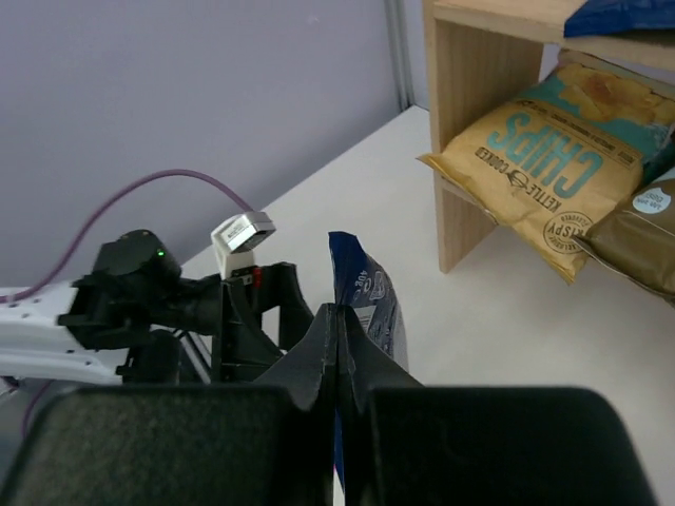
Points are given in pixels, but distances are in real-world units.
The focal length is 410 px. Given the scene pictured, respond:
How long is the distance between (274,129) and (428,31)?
52.9 cm

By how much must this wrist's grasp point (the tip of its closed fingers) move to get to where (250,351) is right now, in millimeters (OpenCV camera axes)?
(-79, 64, 217)

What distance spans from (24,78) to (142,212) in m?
0.28

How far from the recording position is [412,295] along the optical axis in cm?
68.2

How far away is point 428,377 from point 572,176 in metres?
0.33

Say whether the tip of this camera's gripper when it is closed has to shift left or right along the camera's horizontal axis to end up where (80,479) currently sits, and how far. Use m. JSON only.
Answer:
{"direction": "left", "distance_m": 0.017}

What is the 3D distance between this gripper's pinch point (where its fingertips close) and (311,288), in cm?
59.1

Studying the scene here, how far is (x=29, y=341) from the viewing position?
17.62 inches

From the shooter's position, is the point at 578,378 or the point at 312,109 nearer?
the point at 578,378

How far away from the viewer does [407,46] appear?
36.18 inches

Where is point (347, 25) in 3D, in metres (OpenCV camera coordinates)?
(0.012, -0.470, 0.830)

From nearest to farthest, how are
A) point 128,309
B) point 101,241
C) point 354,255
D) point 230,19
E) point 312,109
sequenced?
point 354,255, point 128,309, point 230,19, point 101,241, point 312,109

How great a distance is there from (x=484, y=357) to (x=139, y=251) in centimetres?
47.0

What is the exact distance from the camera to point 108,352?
0.53 m

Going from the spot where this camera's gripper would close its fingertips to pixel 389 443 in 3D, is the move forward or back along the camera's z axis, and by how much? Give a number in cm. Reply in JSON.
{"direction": "back", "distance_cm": 11.8}

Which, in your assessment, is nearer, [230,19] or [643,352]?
[643,352]

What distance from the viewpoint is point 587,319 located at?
1.939ft

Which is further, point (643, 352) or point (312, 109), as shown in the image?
point (312, 109)

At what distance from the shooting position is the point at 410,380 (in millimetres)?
81

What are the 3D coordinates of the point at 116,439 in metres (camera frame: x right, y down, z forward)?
(-0.017, 0.014, 0.031)

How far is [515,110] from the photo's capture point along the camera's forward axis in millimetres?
455

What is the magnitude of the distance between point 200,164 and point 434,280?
495 mm

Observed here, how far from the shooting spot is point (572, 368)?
557mm

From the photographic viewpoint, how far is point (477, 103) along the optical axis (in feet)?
1.58

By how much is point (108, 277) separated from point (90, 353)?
190 millimetres

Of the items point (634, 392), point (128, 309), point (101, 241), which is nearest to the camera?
point (128, 309)

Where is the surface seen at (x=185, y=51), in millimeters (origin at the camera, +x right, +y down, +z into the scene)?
(-256, -338, 670)
